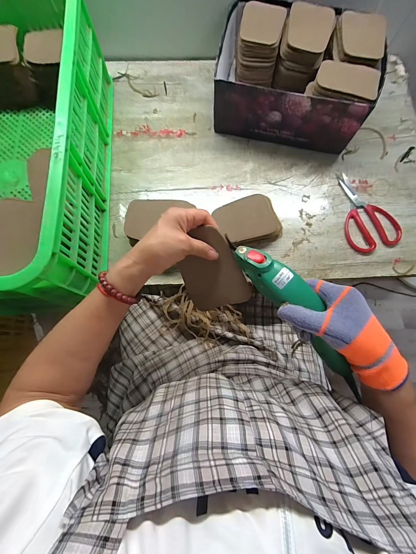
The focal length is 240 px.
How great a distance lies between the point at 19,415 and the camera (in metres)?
0.234

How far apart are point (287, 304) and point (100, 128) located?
533mm

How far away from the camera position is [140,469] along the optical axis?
0.186 m

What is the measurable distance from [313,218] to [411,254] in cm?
21.3

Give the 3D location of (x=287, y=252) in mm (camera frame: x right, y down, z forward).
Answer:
(166, -50, 510)

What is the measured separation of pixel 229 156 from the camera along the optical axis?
577 millimetres

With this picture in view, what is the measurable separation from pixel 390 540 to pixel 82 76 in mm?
694

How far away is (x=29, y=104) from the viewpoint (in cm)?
60.7

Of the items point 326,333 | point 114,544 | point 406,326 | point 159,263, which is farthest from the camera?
point 406,326

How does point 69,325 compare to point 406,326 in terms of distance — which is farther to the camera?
point 406,326

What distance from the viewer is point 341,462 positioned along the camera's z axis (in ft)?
0.695

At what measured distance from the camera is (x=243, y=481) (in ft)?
0.537

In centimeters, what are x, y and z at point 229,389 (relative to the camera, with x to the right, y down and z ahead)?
(2.4, 12.7, 27.3)

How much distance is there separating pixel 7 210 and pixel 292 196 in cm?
51.7

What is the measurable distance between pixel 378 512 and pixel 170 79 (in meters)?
0.864

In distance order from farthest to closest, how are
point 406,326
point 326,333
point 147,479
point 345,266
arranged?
point 406,326, point 345,266, point 326,333, point 147,479

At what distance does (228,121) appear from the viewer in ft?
1.788

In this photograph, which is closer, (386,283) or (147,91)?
(147,91)

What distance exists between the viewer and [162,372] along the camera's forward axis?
46.5 cm

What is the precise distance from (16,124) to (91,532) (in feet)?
2.544

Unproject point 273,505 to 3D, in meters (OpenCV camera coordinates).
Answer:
(0.045, 0.158, 0.166)

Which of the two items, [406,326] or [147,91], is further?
[406,326]

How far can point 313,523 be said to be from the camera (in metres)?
0.159
